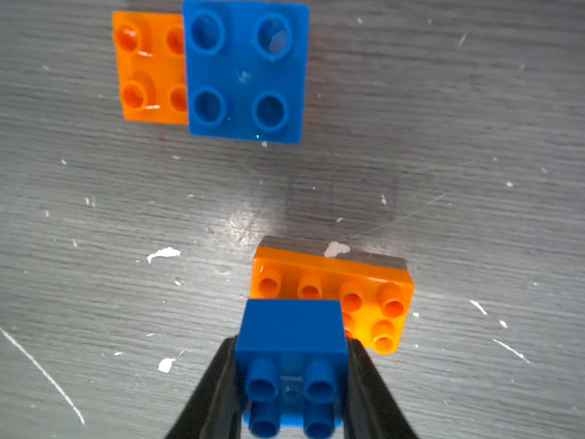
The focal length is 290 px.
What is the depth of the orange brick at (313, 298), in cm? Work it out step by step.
True size ~ 6.0 cm
Endpoints: (250, 288), (406, 314)
Size in pixels = sqrt((406 - 250)**2 + (314 - 288)**2) = 158 px
Depth = focal length * true size / size in pixels = 290 * 6.0 / 158 = 11.0 cm
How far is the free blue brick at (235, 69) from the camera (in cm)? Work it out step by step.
True size ~ 3.1 cm
Endpoints: (186, 67), (304, 74)
Size in pixels = sqrt((304 - 186)**2 + (74 - 67)**2) = 118 px
Depth = focal length * true size / size in pixels = 290 * 3.1 / 118 = 7.6 cm
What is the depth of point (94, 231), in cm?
12.6
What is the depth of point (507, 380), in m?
0.128
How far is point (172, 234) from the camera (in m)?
0.123
